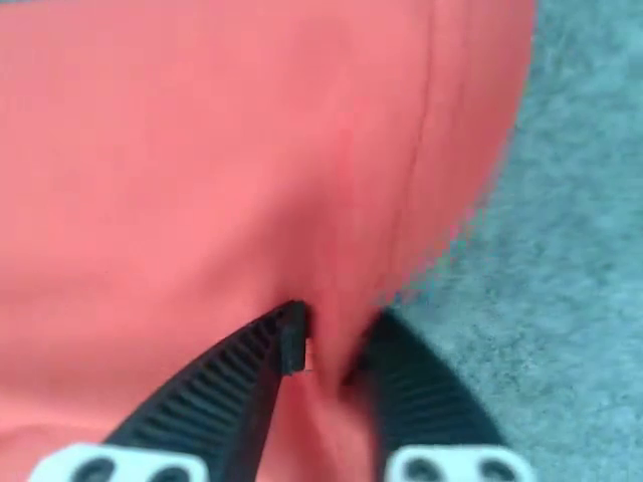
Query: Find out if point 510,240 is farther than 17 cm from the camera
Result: No
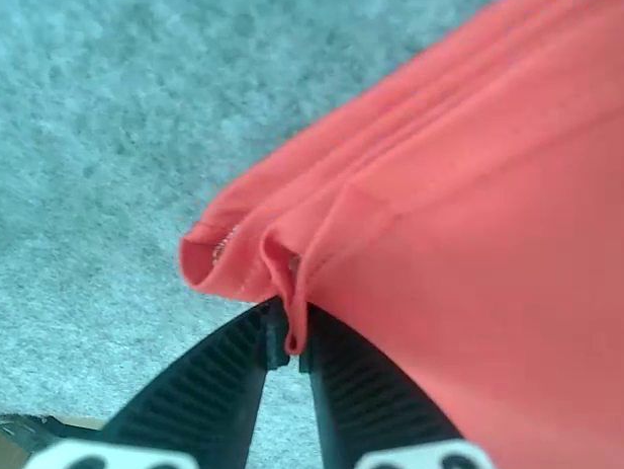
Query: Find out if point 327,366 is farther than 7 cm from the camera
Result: Yes
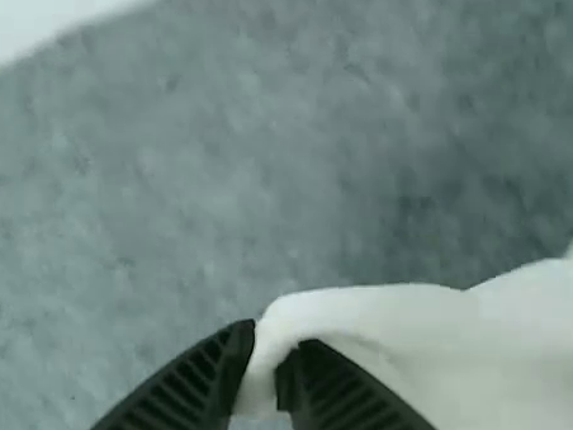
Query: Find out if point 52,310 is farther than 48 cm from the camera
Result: No
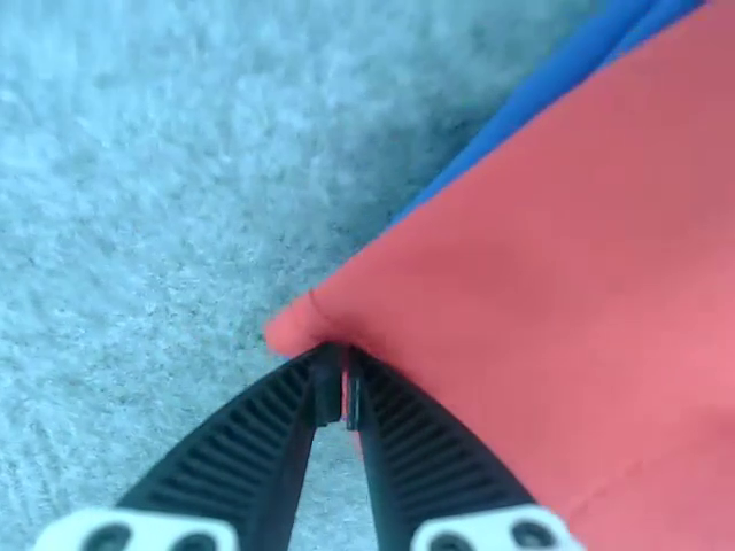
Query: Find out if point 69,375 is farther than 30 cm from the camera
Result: No
